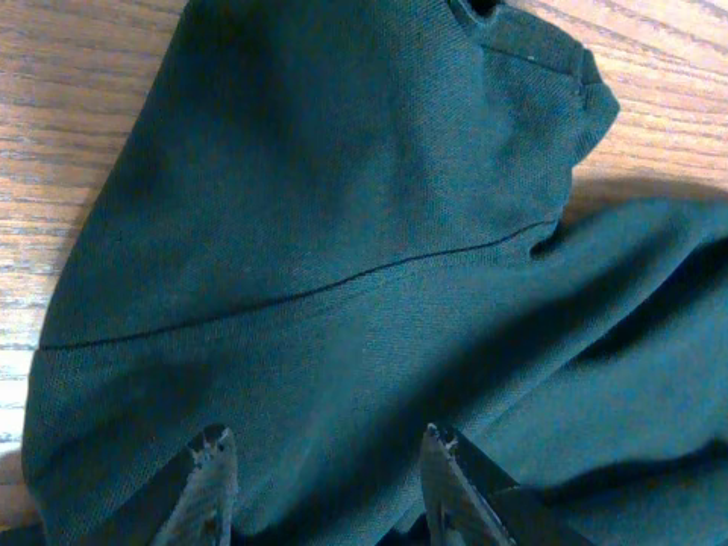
How much distance separates the camera from the navy garment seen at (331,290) in cm? Reply in plain English.
Close to 16 centimeters.
